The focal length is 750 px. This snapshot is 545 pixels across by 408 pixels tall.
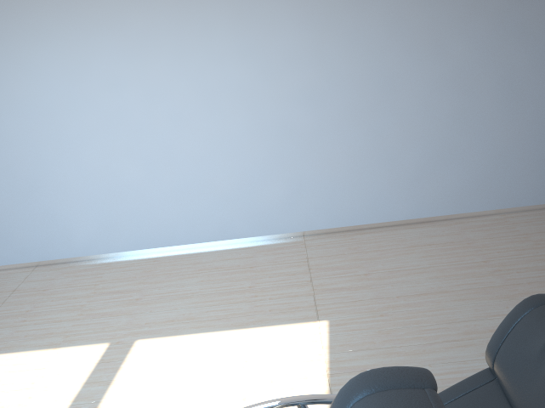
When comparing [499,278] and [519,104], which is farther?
[519,104]

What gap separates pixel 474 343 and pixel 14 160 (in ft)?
13.6

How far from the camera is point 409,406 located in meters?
1.18

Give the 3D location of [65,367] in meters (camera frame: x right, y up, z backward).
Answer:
(-1.24, -0.98, -4.43)

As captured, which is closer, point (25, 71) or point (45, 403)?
point (45, 403)

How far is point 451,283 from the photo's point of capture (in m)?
5.08

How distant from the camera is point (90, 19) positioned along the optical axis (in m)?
6.10

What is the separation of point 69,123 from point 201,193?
49.5 inches

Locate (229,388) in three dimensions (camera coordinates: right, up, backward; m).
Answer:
(-0.23, -0.98, -3.95)

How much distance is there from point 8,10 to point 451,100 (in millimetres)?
3683

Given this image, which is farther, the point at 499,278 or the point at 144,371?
the point at 499,278

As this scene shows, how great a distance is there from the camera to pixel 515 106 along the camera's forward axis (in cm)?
631

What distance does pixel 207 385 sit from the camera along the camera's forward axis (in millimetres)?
4016

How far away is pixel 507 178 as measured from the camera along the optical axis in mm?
6449

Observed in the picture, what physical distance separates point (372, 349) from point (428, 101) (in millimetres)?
2733

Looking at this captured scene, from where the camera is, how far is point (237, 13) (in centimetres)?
610

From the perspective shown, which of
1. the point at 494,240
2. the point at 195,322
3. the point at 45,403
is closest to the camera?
the point at 45,403

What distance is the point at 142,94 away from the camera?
6244mm

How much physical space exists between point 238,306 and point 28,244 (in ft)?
7.98

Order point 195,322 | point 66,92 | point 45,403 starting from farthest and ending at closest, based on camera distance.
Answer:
point 66,92
point 195,322
point 45,403

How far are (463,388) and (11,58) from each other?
5.04 m

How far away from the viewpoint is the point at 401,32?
20.2 ft

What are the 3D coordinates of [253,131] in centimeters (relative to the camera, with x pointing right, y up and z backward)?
(-16, 61, -633)
